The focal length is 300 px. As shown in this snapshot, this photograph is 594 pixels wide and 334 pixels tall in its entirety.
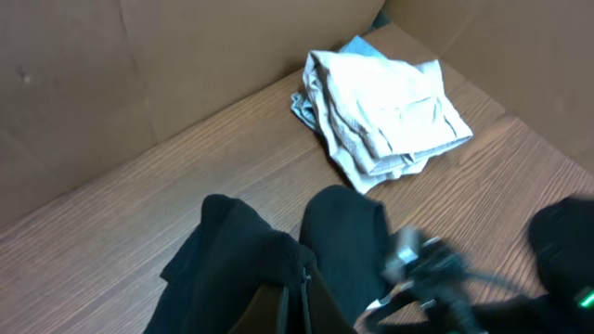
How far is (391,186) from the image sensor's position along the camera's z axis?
56.1 cm

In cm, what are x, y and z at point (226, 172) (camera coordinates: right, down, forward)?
(-12.1, 0.8, 51.2)

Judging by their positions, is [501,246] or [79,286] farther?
[501,246]

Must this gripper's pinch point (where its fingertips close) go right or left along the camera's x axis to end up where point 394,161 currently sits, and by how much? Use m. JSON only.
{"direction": "right", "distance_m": 0.167}

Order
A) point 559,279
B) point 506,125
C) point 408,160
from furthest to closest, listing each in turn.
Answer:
point 506,125 > point 408,160 > point 559,279

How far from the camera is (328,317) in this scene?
6.0 cm

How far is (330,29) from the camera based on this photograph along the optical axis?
0.645 meters

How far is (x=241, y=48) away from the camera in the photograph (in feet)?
1.558

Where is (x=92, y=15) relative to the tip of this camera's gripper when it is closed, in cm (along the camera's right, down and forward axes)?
(-18.8, -17.4, 17.9)

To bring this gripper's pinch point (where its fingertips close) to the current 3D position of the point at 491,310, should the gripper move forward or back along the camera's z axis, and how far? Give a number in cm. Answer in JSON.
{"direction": "forward", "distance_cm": 11.8}

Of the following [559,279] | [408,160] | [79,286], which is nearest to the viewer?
[559,279]

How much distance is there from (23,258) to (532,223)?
553 millimetres

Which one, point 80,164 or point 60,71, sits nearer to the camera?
point 60,71

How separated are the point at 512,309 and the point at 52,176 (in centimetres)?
51.8

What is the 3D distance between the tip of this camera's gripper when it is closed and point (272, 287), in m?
0.023

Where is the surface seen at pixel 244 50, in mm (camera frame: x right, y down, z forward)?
(-86, -188, 483)

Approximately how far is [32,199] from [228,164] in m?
0.272

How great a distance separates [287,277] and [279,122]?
0.520 meters

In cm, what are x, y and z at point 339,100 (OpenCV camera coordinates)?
(6.9, -11.2, 50.6)

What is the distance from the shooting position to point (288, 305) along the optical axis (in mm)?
72

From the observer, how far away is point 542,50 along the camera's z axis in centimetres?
62.1

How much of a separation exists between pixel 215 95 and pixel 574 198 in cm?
48.5

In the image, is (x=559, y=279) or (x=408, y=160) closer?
(x=559, y=279)

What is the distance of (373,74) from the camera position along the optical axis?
0.566 m

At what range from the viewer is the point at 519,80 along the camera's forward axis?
0.682m

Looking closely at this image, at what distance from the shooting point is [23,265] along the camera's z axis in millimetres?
390

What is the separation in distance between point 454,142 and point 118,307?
0.580 metres
